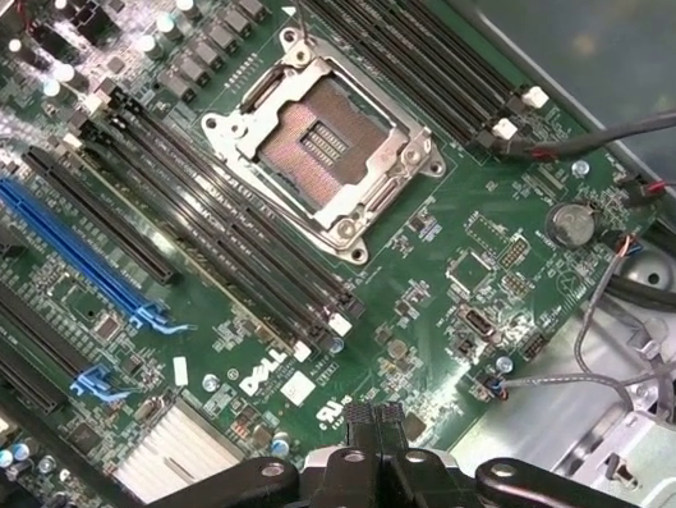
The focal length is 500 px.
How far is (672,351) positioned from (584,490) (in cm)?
21.4

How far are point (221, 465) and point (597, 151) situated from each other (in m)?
0.234

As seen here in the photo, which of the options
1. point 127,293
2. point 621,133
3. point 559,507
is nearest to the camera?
point 559,507

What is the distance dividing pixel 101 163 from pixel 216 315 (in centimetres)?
9.1

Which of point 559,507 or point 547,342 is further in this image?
point 547,342

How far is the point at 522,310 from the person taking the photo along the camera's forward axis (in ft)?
0.793

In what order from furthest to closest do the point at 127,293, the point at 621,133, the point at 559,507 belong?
the point at 127,293
the point at 621,133
the point at 559,507

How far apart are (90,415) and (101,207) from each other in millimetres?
100

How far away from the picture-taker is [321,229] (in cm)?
24.0

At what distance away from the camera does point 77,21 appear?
0.766ft

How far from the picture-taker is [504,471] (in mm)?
99

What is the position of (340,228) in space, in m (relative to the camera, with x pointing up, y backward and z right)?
(0.012, -0.234, 0.001)

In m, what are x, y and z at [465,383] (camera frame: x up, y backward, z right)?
(-0.062, -0.241, 0.062)

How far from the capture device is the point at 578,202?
24.2 cm

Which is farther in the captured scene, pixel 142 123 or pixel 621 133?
pixel 142 123

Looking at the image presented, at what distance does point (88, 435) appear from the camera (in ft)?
0.791

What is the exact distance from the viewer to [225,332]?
0.242 meters

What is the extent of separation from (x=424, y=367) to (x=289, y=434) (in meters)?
0.073

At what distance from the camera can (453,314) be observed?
0.241m

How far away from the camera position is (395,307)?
24.2cm

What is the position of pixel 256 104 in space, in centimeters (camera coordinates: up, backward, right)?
(7.1, -24.1, -3.9)

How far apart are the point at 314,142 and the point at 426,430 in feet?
0.485

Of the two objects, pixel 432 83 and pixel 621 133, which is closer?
pixel 621 133
